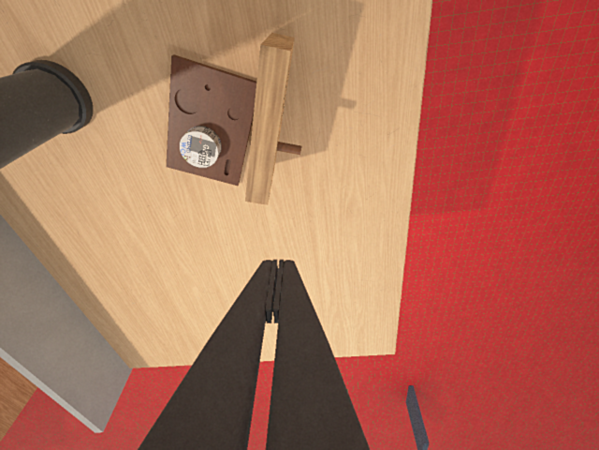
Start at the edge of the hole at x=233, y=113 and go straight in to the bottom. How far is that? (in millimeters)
3
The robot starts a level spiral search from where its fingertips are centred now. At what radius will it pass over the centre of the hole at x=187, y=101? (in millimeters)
148
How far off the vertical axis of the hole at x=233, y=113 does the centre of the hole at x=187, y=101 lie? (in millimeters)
62
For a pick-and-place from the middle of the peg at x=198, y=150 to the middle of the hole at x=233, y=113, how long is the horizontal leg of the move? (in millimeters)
65
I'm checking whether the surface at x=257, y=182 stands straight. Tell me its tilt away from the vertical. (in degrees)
90
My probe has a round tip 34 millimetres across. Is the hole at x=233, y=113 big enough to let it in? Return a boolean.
False
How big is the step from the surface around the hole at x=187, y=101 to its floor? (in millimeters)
4
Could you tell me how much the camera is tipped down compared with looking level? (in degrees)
54
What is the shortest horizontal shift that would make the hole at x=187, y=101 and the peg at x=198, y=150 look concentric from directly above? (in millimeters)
59
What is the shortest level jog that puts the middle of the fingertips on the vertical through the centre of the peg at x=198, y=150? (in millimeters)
159
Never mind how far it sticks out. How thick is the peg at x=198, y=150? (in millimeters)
52
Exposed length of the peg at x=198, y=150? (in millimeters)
23
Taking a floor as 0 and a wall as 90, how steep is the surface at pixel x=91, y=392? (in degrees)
90
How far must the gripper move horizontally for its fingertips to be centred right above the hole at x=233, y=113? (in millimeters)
95
